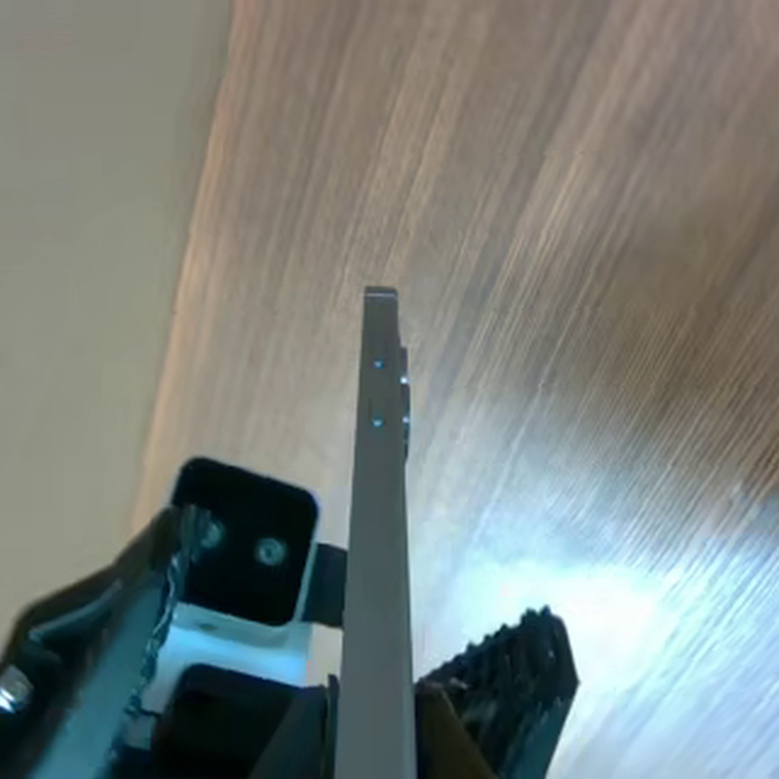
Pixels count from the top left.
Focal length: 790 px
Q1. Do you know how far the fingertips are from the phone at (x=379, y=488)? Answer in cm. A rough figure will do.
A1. Approx. 3 centimetres

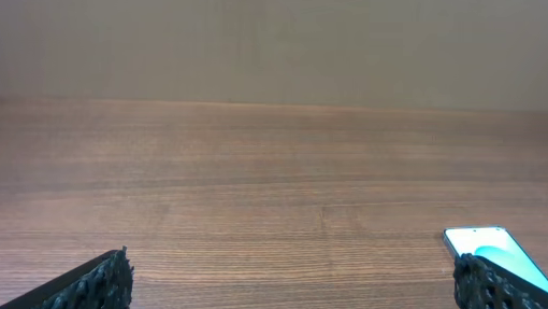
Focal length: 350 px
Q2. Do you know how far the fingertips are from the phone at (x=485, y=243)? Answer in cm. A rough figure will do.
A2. Approx. 31 centimetres

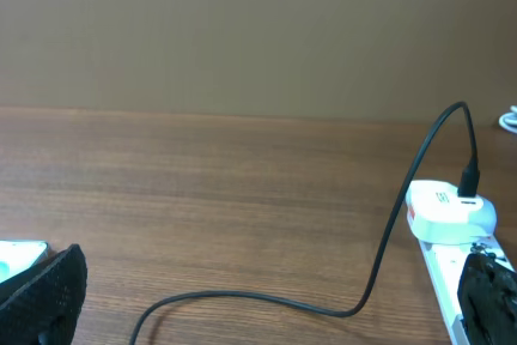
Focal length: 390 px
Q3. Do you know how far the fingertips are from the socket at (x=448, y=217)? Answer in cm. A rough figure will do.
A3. Approx. 28 centimetres

